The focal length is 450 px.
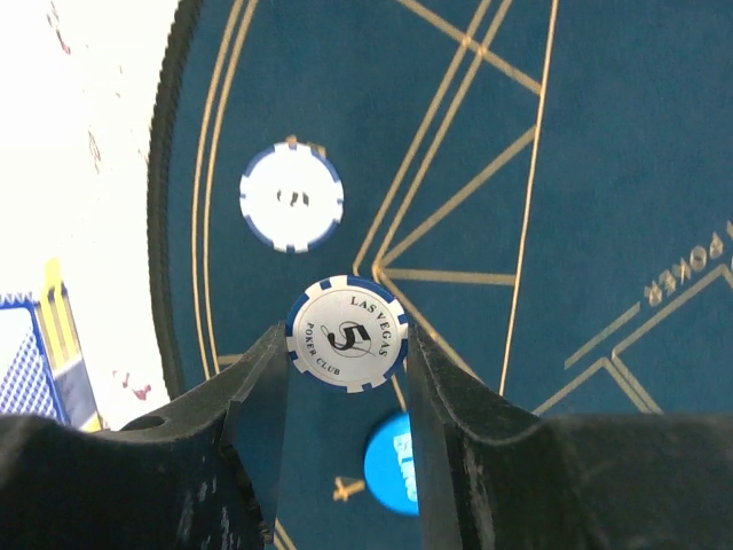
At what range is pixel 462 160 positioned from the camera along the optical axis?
0.582ft

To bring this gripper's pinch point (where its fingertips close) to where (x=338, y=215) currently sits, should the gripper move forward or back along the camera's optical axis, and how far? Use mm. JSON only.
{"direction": "forward", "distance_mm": 28}

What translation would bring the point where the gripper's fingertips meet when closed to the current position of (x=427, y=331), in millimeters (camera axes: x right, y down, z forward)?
(30, 3, 43)

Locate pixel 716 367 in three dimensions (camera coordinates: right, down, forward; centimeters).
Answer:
(15.7, 4.0, 20.1)

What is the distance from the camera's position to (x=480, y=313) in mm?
191

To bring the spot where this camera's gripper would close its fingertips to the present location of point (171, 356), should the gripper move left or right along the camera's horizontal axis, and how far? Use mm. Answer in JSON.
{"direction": "left", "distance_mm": 79}

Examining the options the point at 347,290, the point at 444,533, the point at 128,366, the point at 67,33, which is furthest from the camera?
the point at 128,366

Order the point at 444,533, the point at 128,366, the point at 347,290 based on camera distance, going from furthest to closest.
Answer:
the point at 128,366 > the point at 347,290 > the point at 444,533

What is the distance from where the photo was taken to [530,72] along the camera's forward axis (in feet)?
0.561

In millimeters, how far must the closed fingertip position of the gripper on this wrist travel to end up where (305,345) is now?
16

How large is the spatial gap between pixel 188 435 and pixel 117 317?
0.152 metres

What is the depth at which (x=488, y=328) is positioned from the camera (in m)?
0.193

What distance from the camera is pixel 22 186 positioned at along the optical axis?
17.7 cm

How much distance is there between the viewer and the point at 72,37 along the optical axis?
166mm

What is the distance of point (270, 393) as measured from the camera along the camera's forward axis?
102 mm

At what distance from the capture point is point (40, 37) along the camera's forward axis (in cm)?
16.6

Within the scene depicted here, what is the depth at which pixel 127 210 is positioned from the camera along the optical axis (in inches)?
7.11

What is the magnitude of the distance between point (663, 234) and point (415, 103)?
11.8cm

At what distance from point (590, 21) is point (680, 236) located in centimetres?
9.5

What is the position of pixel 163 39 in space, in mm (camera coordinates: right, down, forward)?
(-78, -90, 167)

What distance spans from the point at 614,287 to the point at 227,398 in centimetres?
16.9

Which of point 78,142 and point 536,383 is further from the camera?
point 536,383

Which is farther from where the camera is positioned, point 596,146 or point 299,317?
point 596,146

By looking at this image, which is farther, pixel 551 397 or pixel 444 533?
pixel 551 397

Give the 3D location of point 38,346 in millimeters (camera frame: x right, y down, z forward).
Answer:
(-128, 26, 171)

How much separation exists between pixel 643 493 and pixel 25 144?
22.1 cm

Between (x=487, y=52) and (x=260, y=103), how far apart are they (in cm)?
8.8
